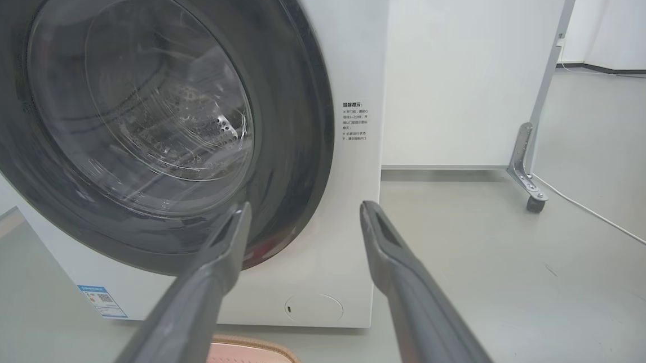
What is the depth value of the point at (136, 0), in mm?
305 mm.
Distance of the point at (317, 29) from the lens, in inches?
12.1 in.
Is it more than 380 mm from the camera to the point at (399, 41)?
Yep.
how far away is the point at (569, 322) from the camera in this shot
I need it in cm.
57.3 cm.
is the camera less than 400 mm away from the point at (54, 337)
Nope.
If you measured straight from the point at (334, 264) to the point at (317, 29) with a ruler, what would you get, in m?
0.351 m.
